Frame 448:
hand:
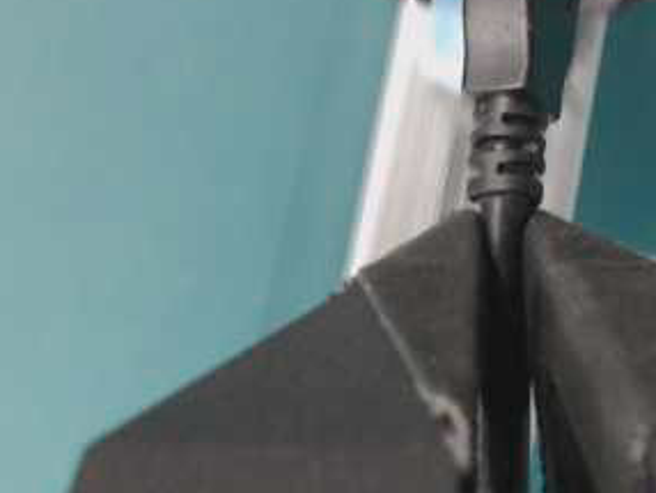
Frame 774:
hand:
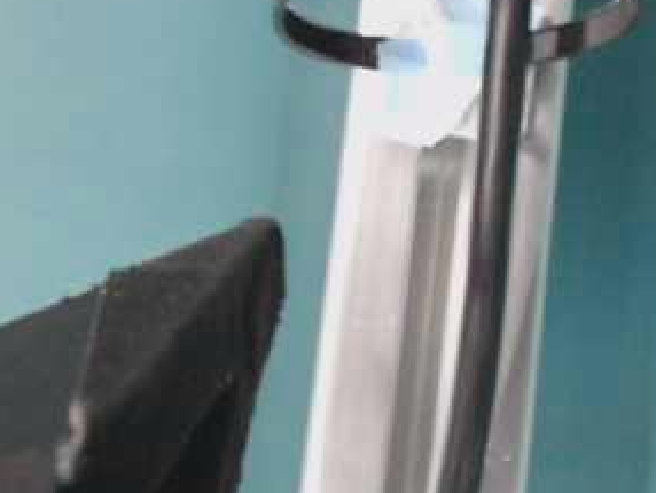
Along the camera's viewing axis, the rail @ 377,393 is 20cm out.
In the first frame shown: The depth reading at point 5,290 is 23cm.
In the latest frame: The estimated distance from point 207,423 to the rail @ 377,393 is 7cm.
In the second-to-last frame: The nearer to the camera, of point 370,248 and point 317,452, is point 317,452.
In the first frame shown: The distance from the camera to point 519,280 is 14cm.
